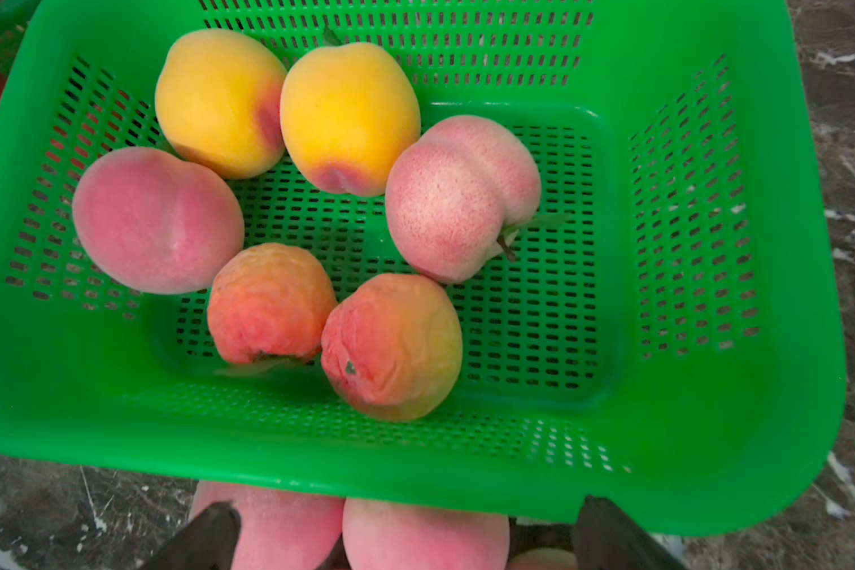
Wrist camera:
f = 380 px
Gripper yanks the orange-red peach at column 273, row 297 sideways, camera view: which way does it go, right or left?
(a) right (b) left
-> (a) right
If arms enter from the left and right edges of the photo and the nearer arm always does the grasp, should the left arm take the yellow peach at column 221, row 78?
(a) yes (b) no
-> (a) yes
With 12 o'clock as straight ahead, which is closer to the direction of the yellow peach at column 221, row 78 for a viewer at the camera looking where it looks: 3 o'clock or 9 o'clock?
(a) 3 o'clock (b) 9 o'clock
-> (b) 9 o'clock
